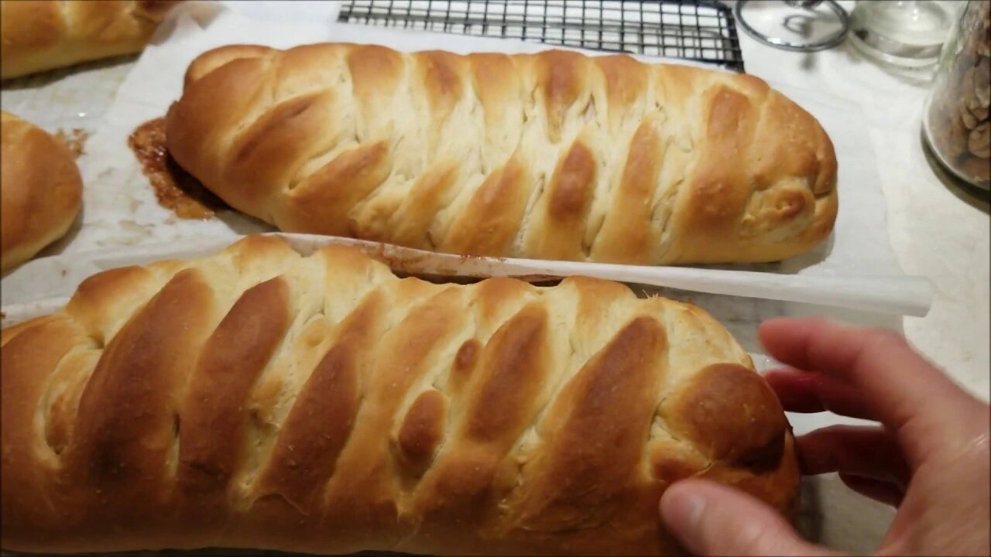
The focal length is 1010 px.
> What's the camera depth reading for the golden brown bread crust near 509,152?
47.7 cm
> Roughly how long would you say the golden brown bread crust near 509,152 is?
32.0 cm
